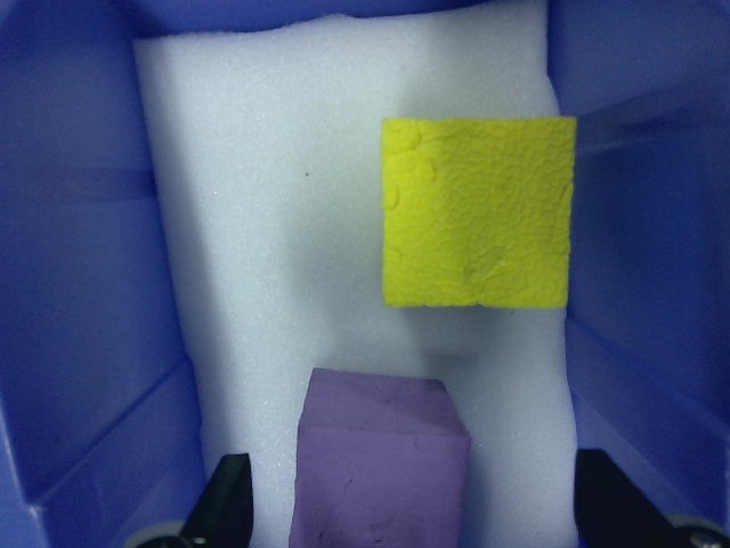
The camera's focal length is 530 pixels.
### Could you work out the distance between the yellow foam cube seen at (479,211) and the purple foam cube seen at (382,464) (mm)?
The distance is about 93 millimetres.

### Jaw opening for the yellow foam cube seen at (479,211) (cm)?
Around 5.8 centimetres across.

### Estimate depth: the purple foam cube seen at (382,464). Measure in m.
Approximately 0.185 metres.

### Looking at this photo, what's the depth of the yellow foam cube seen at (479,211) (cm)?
Close to 16.7 centimetres.

